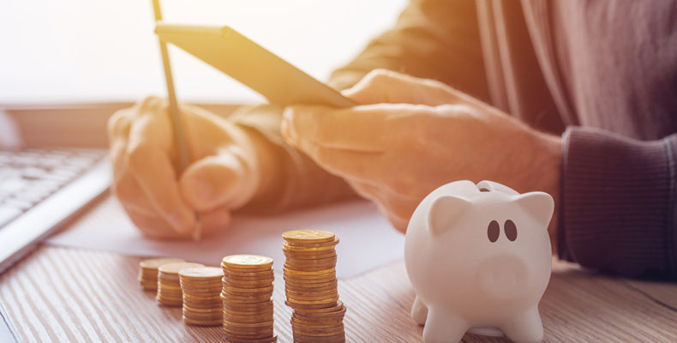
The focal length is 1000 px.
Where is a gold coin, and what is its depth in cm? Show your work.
Location: (314, 243)
Edges: (284, 244), (339, 241)
Apparent size = sqrt((339 - 284)^2 + (244 - 241)^2) = 55 px
Real size ≈ 2.6 cm
Depth = focal length * real size / apparent size = 1000 * 2.6 / 55 = 47.3 cm
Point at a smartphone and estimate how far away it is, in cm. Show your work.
Location: (251, 65)
Edges: (158, 22), (354, 105)
Apparent size = sqrt((354 - 158)^2 + (105 - 22)^2) = 213 px
Real size ≈ 11.3 cm
Depth = focal length * real size / apparent size = 1000 * 11.3 / 213 = 53.1 cm
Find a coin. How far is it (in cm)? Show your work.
Location: (308, 236)
Edges: (282, 236), (334, 236)
Apparent size = 334 - 282 = 52 px
Real size ≈ 2.5 cm
Depth = focal length * real size / apparent size = 1000 * 2.5 / 52 = 48.1 cm
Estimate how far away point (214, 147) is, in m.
0.747
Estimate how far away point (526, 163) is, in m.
0.579
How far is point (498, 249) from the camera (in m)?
0.447
